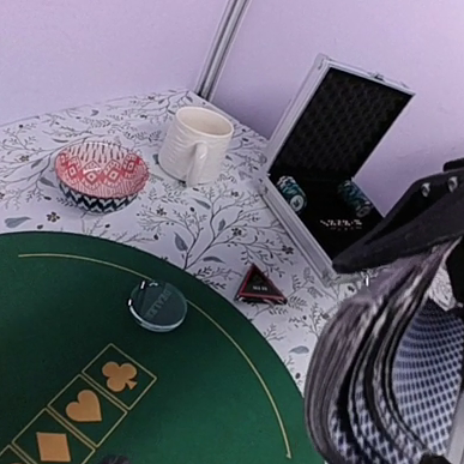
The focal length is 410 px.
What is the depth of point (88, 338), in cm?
35.0
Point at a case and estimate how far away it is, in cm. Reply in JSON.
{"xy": [343, 109], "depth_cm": 58.2}
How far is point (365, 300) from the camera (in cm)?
10.6
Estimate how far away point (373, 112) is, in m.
0.613
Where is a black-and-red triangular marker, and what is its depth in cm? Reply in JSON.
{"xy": [255, 289], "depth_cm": 47.7}
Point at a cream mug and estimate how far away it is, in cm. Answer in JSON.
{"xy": [192, 155], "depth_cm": 54.6}
